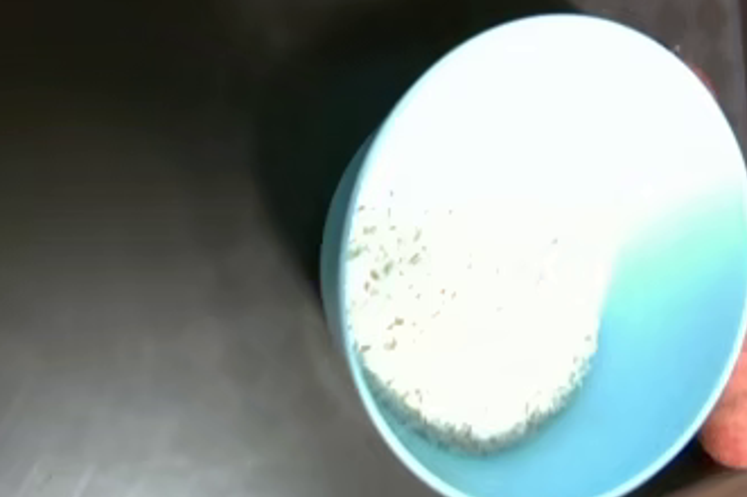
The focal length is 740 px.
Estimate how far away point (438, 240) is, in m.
0.199
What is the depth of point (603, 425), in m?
0.202
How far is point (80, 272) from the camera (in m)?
0.181
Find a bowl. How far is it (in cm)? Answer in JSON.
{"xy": [560, 116], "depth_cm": 19.5}
